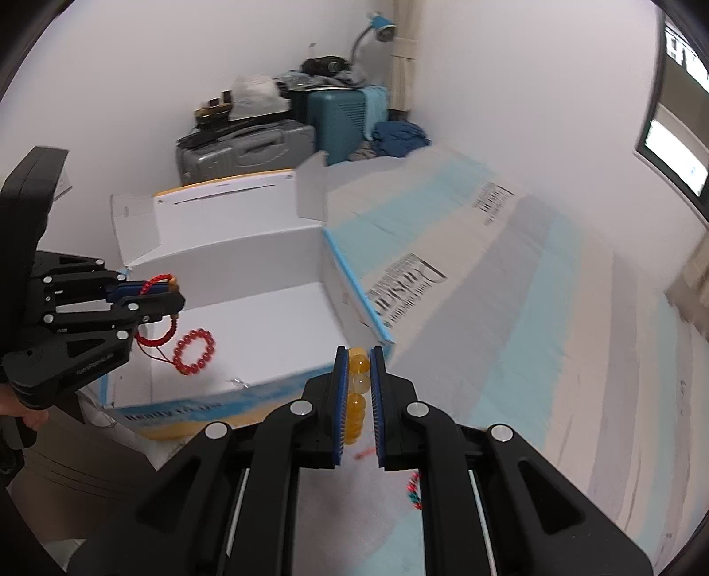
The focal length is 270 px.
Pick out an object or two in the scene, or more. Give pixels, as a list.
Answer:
- red bead bracelet (195, 351)
- yellow bead bracelet (357, 399)

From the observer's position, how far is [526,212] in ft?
2.60

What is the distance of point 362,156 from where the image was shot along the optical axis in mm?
973

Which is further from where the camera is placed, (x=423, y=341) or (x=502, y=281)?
(x=502, y=281)

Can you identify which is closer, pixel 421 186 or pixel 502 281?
pixel 502 281

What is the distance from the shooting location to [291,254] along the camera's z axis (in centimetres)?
42.7

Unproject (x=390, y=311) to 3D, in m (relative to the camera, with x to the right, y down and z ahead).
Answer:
(0.050, 0.040, 0.470)

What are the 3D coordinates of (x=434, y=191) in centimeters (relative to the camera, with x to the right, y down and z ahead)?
(23.3, -31.2, 81.8)

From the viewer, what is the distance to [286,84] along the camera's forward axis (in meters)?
0.72

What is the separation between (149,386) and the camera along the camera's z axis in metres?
0.29

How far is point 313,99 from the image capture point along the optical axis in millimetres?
770

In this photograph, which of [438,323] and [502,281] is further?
[502,281]

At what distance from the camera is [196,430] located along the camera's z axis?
10.27 inches

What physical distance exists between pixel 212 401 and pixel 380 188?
0.73 m

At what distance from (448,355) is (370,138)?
36.44 inches

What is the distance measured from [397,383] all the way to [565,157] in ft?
3.66

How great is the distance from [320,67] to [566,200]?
1.05m

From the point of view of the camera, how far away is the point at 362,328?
341 millimetres
